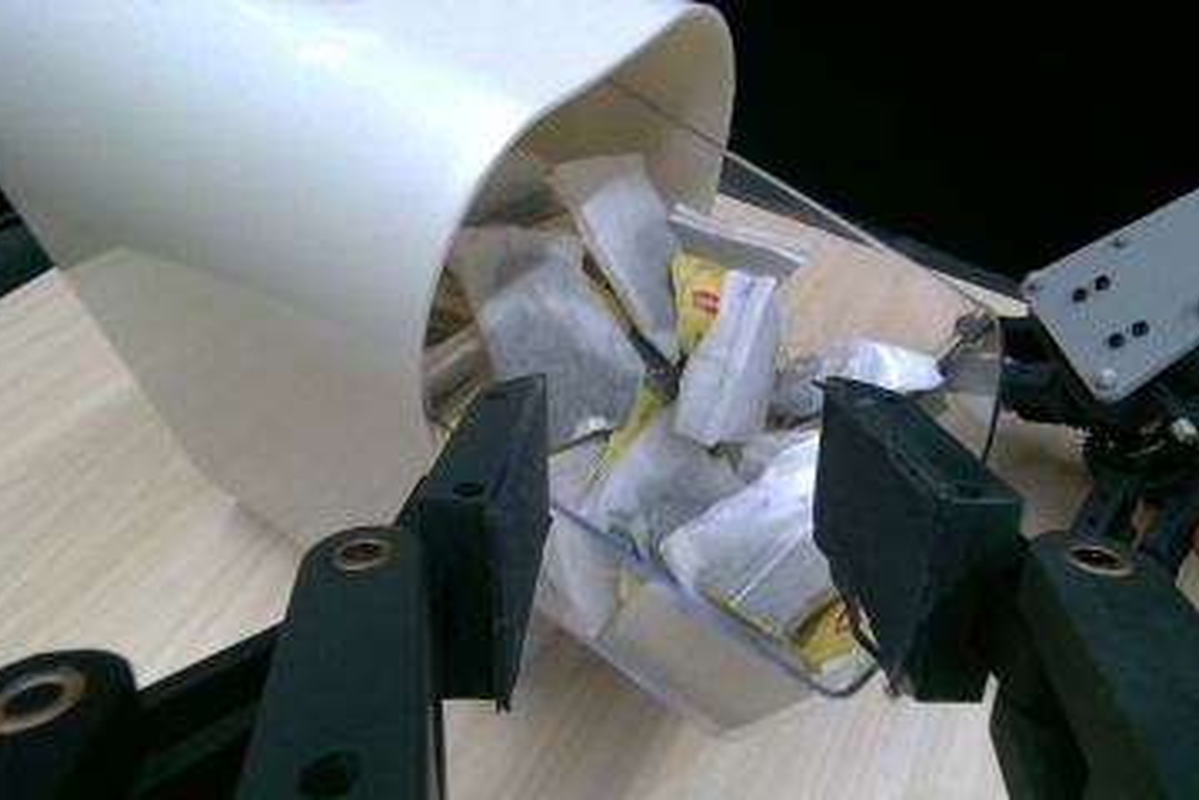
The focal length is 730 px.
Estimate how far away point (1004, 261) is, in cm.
140.8
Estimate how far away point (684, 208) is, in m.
0.208
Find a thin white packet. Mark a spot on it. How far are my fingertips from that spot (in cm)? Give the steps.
Where the fingertips would meet: at (688, 448), depth ≈ 11.4 cm
Thin white packet: at (727, 378), depth ≈ 16.9 cm
Ahead = object depth - fingertip depth = 16.9 - 11.4 = 5.5 cm
Right of the fingertips ≈ 1.4 cm
Down from the fingertips ≈ -1.3 cm
Total distance = √(ahead² + right² + down²) = √(5.5² + 1.4² + (-1.3)²) = 5.8 cm
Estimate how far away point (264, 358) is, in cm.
16.7
